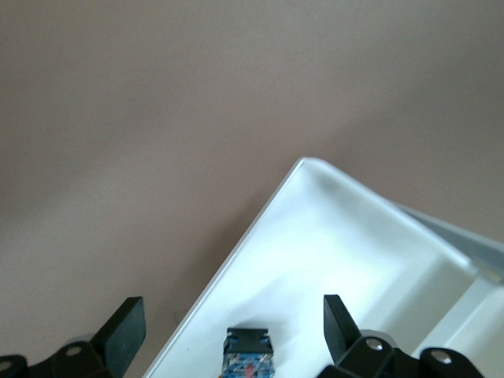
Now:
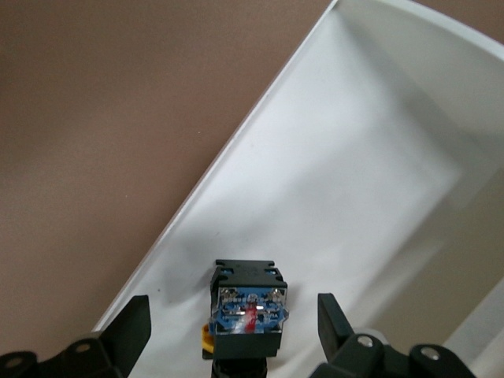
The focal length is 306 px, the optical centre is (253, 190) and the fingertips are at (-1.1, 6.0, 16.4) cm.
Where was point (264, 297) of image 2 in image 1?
[257, 359]
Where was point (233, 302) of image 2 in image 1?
[236, 363]
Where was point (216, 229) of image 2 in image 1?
[227, 306]
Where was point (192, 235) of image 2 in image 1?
[211, 311]
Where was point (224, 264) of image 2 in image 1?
[233, 333]
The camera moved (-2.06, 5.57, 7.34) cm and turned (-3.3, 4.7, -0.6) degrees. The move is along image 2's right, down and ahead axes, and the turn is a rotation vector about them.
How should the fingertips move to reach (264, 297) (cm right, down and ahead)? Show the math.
In image 1: (257, 359)
Lens distortion: small
Without the rotation = (257, 359) rotated by (3.3, -4.7, 0.6) degrees = (230, 337)
Disparity in y = 337 - 297 = 40 px
Pixels from centre = 337 - 190 = 147 px
Depth = (focal length * move down - pixels from centre * move ahead) / disparity = (306 * 5.57 - 147 * 7.34) / 40 = (1704.42 - 1078.98) / 40 = 625.44 / 40 = 15.6 cm
Right of the camera = (x - centre x) * depth / focal length = (264 - 253) * 15.6 / 306 = 0.6 cm
Down from the camera = (y - centre y) * depth / focal length = (297 - 190) * 15.6 / 306 = 5.5 cm
Offset = (right, down, depth) - fingertips = (0.6, 5.5, 15.6) - (-1.1, 6.0, 16.4) = (1.7, -0.5, -0.8) cm
Would the fingertips close on that exact spot? yes
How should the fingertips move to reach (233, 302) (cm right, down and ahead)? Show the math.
In image 1: (236, 363)
Lens distortion: small
Without the rotation = (236, 363) rotated by (3.3, -4.7, 0.6) degrees = (210, 341)
Disparity in y = 341 - 302 = 39 px
Pixels from centre = 341 - 190 = 151 px
Depth = (focal length * move down - pixels from centre * move ahead) / disparity = (306 * 5.57 - 151 * 7.34) / 39 = (1704.42 - 1108.34) / 39 = 596.08 / 39 = 15.3 cm
Right of the camera = (x - centre x) * depth / focal length = (233 - 253) * 15.3 / 306 = -1.0 cm
Down from the camera = (y - centre y) * depth / focal length = (302 - 190) * 15.3 / 306 = 5.6 cm
Offset = (right, down, depth) - fingertips = (-1.0, 5.6, 15.3) - (-1.1, 6.0, 16.4) = (0.1, -0.4, -1.1) cm
Would the fingertips close on that exact spot? yes
